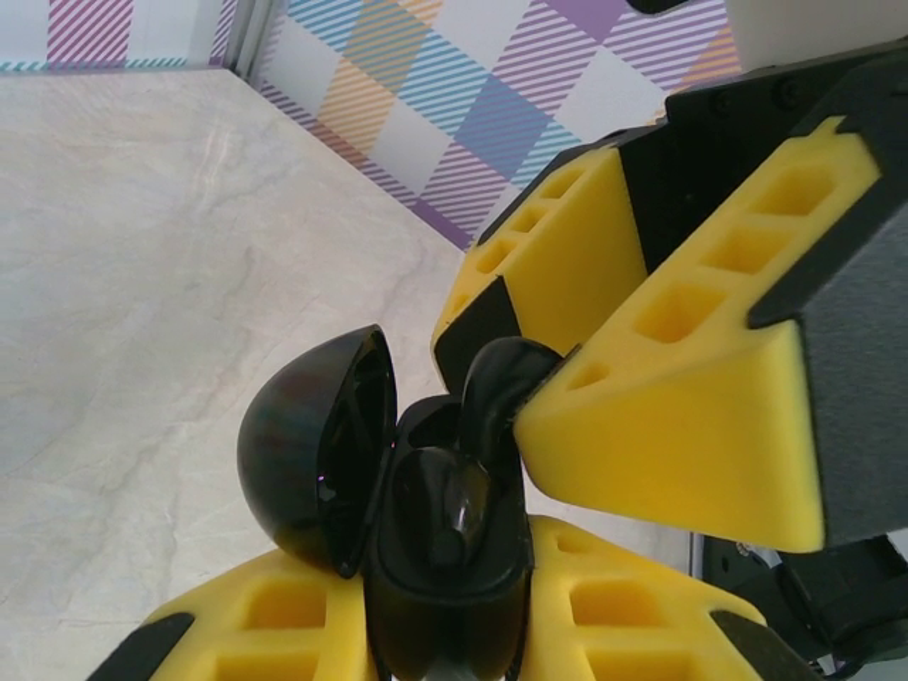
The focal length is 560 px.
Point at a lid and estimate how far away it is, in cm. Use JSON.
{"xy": [317, 432], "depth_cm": 6.5}
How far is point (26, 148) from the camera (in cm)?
41.4
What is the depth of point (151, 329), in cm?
36.1
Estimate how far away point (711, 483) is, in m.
0.07
